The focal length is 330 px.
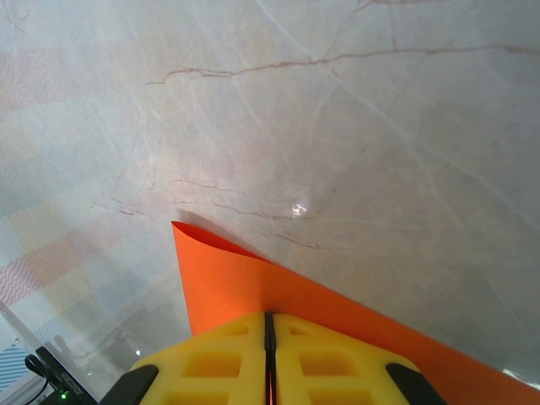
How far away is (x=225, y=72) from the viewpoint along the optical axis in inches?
2.51

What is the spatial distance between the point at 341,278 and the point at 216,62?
0.166ft

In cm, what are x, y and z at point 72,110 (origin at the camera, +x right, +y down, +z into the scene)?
(-6.3, -3.1, 10.7)

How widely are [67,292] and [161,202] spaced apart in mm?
180

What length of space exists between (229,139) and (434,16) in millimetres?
43

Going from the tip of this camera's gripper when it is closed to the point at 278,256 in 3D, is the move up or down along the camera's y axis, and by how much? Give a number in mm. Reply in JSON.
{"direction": "up", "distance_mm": 23}

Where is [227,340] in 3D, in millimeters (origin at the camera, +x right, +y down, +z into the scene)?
(-8, 30, 72)

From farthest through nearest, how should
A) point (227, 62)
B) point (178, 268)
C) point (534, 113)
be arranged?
point (178, 268), point (227, 62), point (534, 113)

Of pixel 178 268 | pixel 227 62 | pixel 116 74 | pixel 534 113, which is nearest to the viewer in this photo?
pixel 534 113

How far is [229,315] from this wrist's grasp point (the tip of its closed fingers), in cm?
1.7

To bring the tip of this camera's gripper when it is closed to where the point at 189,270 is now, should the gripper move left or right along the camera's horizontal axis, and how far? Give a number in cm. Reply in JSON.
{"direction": "left", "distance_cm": 2.6}

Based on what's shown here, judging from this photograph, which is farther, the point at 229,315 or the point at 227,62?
the point at 229,315

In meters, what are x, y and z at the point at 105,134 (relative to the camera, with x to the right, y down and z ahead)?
(-0.049, -0.021, 0.101)

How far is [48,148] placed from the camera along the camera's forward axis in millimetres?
133

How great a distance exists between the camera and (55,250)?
0.649ft

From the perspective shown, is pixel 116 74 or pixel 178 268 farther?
pixel 178 268

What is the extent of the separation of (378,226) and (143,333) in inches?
5.91

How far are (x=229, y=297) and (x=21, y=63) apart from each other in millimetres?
107

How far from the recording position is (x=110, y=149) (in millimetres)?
104

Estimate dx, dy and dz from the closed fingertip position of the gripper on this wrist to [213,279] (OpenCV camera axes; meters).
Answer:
(-0.017, -0.012, 0.007)

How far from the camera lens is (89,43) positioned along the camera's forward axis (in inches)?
3.35

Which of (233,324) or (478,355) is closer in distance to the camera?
(478,355)

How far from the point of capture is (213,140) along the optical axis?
74mm

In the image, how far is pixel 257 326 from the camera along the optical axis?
3.11 inches

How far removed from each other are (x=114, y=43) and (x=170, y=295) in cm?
8.8

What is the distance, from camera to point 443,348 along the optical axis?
6.2 centimetres

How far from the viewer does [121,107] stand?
9.0 centimetres
